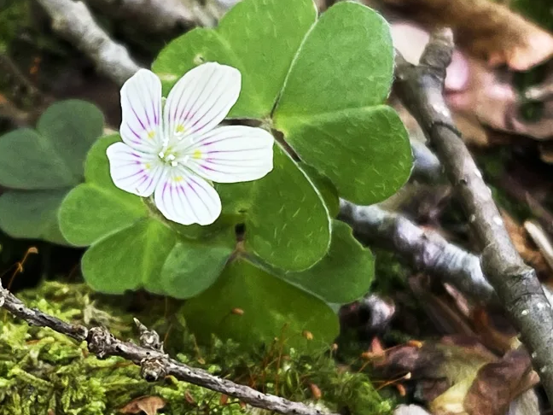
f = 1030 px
Prompt: How wide is the thin branch at (418, 248) from the gripper's point of view? Reply in plain English.
Response: Side to side, the width of the thin branch at (418, 248) is about 5 mm.

Prompt: will need to grip the white flower at (186, 143), how wide is it
Reply in plain English.
Response: Side to side, the width of the white flower at (186, 143) is about 17 mm.

Prompt: Taking depth into account, what's the distance between the green leaf above at (309, 83) and the white flower at (186, 143)? Reply in plain English.
Response: The vector from the green leaf above at (309, 83) to the white flower at (186, 143) has a length of 16 mm.

